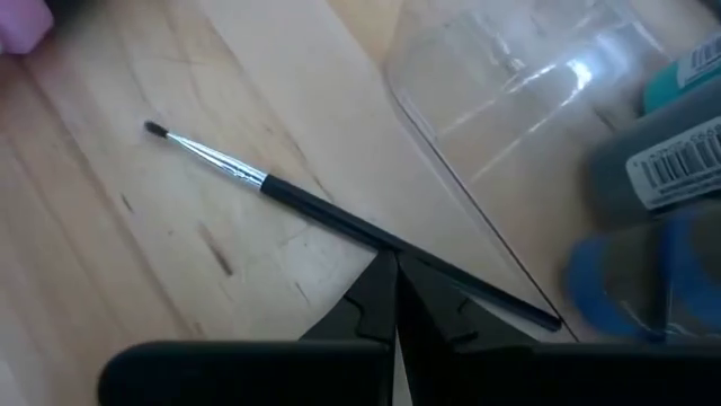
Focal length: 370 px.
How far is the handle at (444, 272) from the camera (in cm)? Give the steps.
Actual span ~ 10.2 cm
Edge pixels: (263, 182), (557, 329)
Apparent span = sqrt((557 - 263)**2 + (329 - 182)**2) = 329 px
Distance = focal length * actual span / apparent span = 370 * 10.2 / 329 = 11.5 cm
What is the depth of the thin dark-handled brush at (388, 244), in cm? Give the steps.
Actual span ~ 13.9 cm
Edge pixels: (144, 122), (557, 329)
Apparent span = sqrt((557 - 144)**2 + (329 - 122)**2) = 462 px
Distance = focal length * actual span / apparent span = 370 * 13.9 / 462 = 11.1 cm
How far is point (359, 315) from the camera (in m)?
0.067
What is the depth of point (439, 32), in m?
0.145
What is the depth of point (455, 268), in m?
0.114
